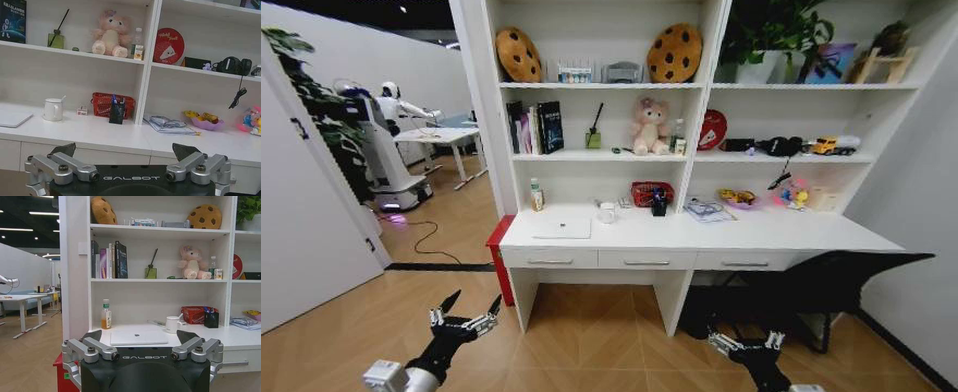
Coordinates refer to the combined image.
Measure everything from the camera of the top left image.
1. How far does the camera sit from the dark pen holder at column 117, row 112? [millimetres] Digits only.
1075
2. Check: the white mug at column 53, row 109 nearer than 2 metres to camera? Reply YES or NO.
YES.
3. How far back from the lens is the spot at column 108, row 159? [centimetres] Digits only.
79.1
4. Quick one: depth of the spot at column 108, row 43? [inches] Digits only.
45.0
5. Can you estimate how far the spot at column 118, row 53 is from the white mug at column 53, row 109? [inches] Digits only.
17.6
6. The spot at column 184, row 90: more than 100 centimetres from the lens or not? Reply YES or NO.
YES.
